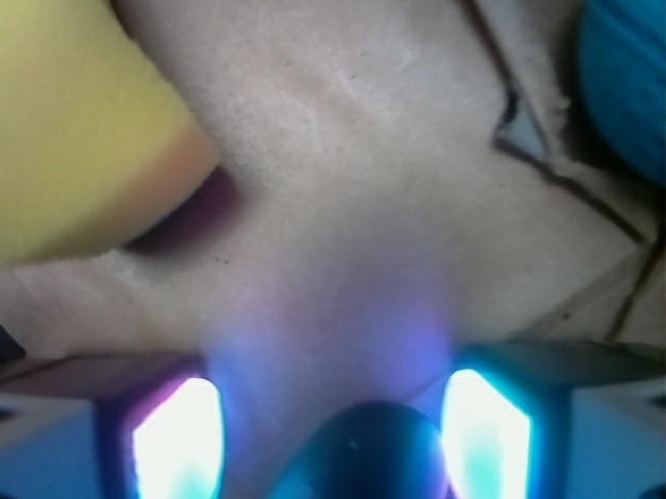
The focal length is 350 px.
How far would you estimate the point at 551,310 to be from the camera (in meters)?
0.06

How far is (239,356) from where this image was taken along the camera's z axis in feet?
0.19

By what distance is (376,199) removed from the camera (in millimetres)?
59

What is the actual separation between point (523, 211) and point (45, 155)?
68 mm

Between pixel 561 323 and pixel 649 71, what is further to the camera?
pixel 561 323

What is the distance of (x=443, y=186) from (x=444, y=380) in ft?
0.11

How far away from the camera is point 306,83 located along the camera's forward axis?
0.06 m

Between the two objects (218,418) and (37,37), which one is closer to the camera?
(37,37)

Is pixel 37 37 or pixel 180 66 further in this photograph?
pixel 180 66

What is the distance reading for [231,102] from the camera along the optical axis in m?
0.06

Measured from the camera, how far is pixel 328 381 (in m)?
0.06

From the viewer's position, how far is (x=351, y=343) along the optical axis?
0.197 ft

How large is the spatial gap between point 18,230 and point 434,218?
0.06 meters

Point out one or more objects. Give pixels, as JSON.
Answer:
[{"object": "pickle", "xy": [358, 456]}]

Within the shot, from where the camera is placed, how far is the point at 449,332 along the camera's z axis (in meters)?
0.06

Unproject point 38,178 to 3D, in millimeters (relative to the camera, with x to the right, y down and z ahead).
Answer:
(-29, -7, 31)

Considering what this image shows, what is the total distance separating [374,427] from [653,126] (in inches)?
2.35

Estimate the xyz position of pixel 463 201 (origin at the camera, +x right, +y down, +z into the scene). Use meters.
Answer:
(0.022, -0.008, 0.060)
